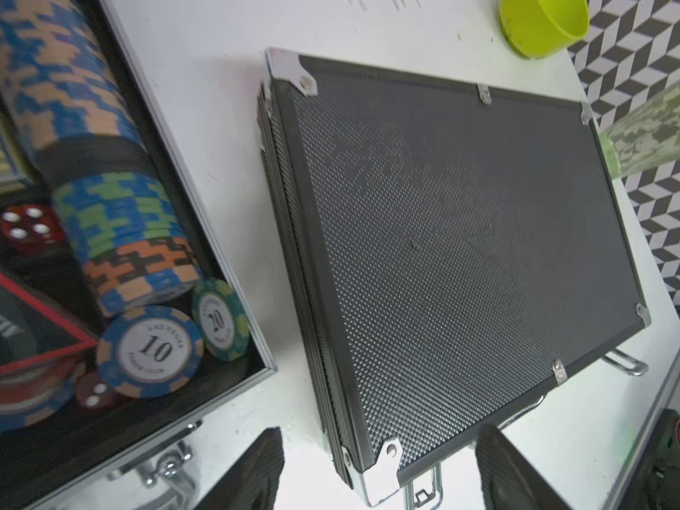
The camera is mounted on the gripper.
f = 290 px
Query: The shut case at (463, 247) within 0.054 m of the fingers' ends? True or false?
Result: false
